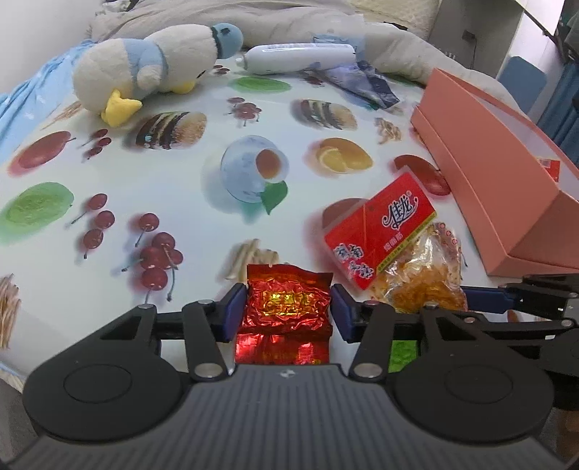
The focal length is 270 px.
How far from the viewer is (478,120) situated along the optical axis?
252mm

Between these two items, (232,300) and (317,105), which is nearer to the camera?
(232,300)

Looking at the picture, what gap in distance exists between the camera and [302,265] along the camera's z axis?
19.5cm

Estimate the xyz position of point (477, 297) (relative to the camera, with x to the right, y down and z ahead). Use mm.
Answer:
(138, 51, 159)

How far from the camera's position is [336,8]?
658mm

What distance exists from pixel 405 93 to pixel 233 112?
45.2cm

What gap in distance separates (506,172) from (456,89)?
168mm

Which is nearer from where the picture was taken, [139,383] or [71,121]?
[139,383]

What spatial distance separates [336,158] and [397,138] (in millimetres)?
145

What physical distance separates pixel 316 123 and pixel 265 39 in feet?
1.22

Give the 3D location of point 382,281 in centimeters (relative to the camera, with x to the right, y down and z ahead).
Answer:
(6.8, 3.9, 18.7)

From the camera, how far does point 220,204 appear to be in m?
0.22

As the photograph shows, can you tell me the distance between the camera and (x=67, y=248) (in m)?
0.16

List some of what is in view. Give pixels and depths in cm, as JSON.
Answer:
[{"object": "blue wrapper", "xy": [365, 83], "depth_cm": 42.9}, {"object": "white bottle", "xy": [300, 58], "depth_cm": 42.7}, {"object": "crinkled red foil packet", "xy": [287, 307], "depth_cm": 14.4}, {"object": "plush duck", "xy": [152, 68], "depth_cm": 25.3}, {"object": "fruit-print tablecloth", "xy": [181, 162], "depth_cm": 25.0}]

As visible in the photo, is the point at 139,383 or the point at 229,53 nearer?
the point at 139,383

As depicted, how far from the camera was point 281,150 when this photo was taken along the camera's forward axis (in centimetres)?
29.1

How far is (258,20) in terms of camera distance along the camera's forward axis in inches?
19.84

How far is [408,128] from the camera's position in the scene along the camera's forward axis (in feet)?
1.35
